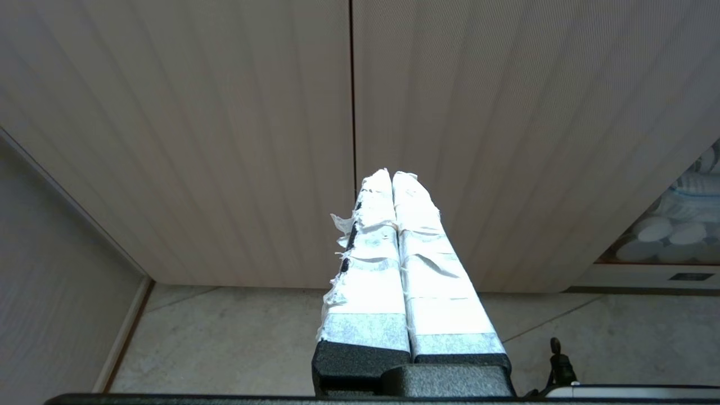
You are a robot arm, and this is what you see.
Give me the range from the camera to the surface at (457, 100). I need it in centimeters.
Approx. 37 cm
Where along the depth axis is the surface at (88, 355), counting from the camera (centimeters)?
Approx. 63 cm
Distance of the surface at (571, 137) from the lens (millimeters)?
Approx. 409 mm
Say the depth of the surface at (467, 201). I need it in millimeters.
Approx. 507 mm
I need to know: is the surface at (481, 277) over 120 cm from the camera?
No
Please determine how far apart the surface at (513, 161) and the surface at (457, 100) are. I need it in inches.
Approx. 5 in
